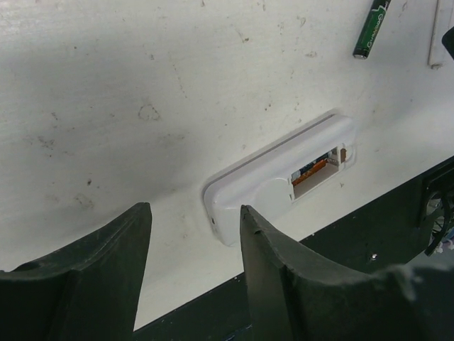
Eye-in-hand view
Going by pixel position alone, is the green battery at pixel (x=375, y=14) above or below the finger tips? In the image, the green battery at pixel (x=375, y=14) is above the finger tips.
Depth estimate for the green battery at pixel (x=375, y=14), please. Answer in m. 0.218 metres or so.
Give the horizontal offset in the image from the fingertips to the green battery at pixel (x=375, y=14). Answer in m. 0.126 metres to the right, roughly.
